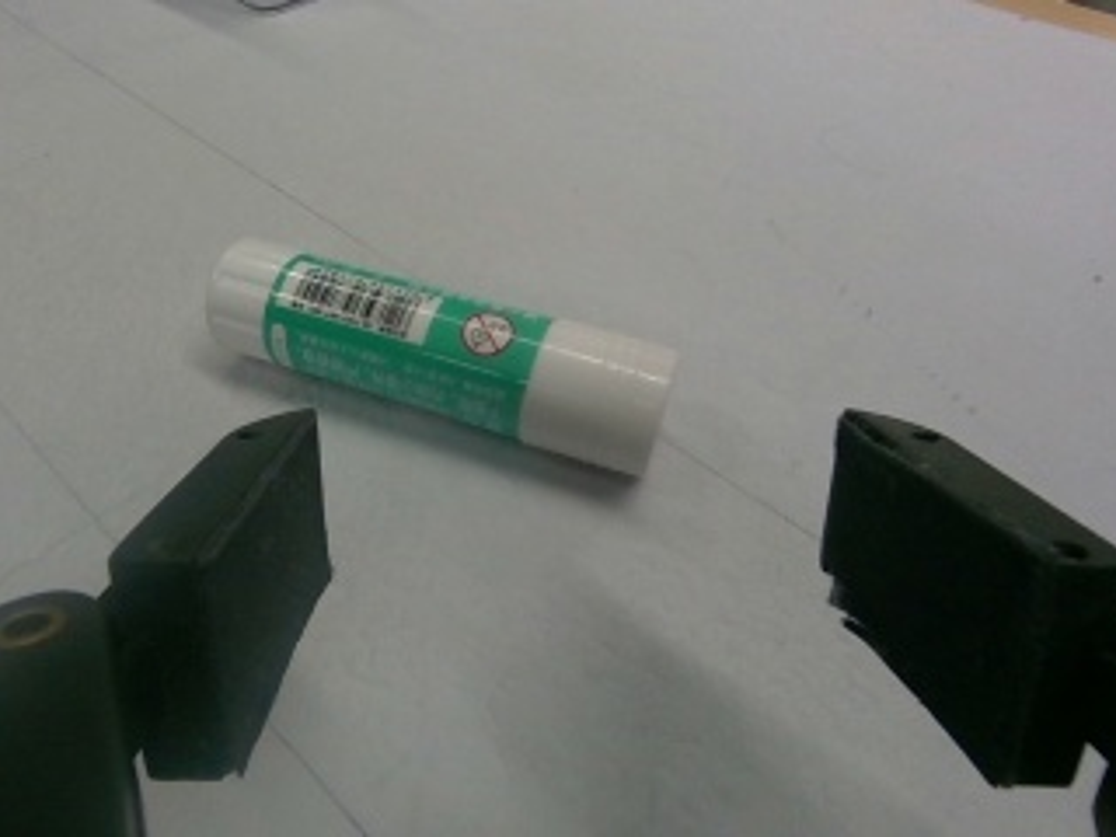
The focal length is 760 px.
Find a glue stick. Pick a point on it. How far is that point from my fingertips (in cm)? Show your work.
Where the fingertips would meet: at (567, 462), depth ~ 11.2 cm
Glue stick: at (542, 378), depth ~ 14.4 cm
Ahead = object depth - fingertip depth = 14.4 - 11.2 = 3.2 cm
Right of the fingertips ~ -0.2 cm
Down from the fingertips ~ -1.4 cm
Total distance = sqrt(ahead**2 + right**2 + down**2) = sqrt(3.2**2 + (-0.2)**2 + (-1.4)**2) = 3.5 cm
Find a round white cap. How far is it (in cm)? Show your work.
Pixel: (605, 374)
Edges: (531, 377), (661, 414)
Apparent span = sqrt((661 - 531)**2 + (414 - 377)**2) = 135 px
Actual span ~ 2.5 cm
Distance from the camera = focal length * actual span / apparent span = 760 * 2.5 / 135 = 14.1 cm
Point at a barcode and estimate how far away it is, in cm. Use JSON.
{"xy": [378, 305], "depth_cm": 15.2}
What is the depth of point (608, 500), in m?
0.153
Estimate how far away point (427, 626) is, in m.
0.135
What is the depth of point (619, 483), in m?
0.156
